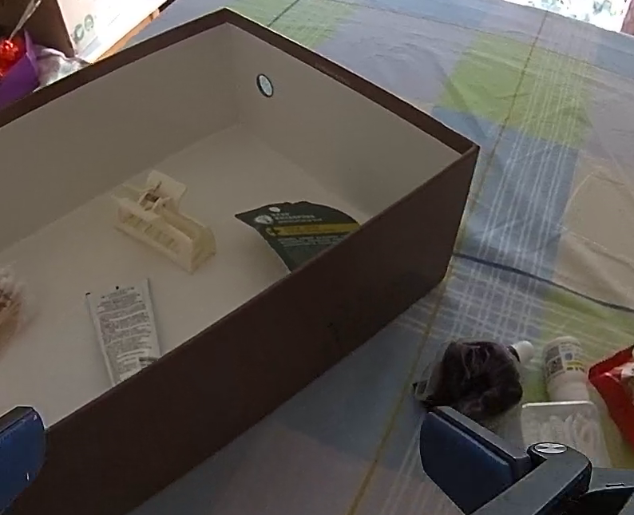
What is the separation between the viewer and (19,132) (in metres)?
0.383

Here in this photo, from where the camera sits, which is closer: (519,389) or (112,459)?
(112,459)

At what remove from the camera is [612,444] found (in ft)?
1.106

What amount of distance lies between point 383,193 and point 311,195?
0.070m

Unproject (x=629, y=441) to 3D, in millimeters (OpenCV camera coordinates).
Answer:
(207, 116, 337)

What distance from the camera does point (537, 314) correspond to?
406mm

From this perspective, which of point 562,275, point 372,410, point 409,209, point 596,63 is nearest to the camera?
point 409,209

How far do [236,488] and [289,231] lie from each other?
0.177 meters

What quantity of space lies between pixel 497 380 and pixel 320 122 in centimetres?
23.1

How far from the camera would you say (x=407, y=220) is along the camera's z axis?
12.65 inches

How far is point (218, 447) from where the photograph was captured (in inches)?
13.05

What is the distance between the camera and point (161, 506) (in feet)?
1.020

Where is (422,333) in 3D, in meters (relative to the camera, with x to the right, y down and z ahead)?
(0.072, 0.050, 0.396)

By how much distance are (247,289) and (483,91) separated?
1.106 feet

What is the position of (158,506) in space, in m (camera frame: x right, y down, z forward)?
(-0.087, 0.143, 0.311)

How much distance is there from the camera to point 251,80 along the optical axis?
1.582 feet

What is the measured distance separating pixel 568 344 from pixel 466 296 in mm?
86

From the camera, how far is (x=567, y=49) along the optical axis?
0.645m

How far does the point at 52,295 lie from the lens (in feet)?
1.327

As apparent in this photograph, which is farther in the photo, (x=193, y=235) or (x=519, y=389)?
(x=193, y=235)

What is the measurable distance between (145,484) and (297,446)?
92 millimetres

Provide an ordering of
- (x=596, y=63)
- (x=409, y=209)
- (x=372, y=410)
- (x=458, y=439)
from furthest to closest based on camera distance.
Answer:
1. (x=596, y=63)
2. (x=372, y=410)
3. (x=409, y=209)
4. (x=458, y=439)
